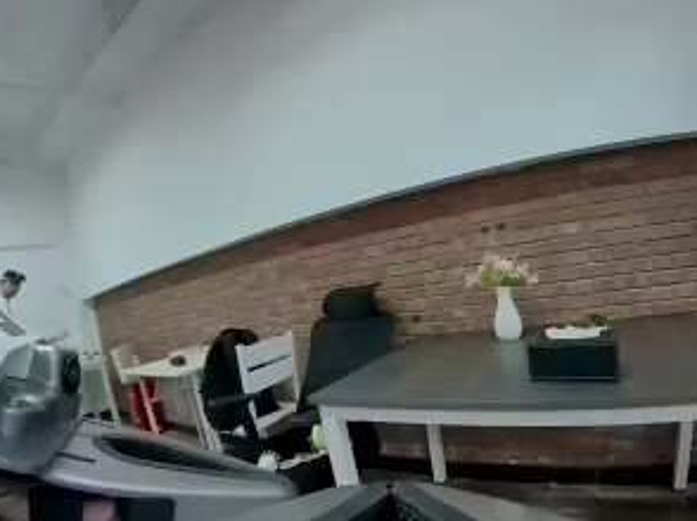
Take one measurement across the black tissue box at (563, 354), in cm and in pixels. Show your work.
Real size ≈ 20.6 cm
Endpoints: (527, 354), (617, 354)
Size in the image = 617 - 527 = 90 px
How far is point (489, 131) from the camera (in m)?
1.303
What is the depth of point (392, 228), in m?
1.675
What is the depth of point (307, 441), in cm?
143.5
